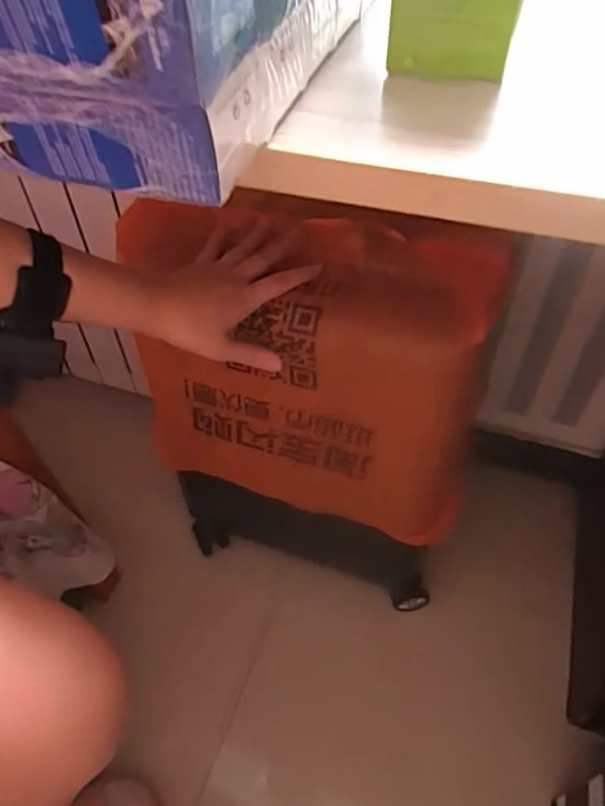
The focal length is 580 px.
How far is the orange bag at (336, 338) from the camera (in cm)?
66.6
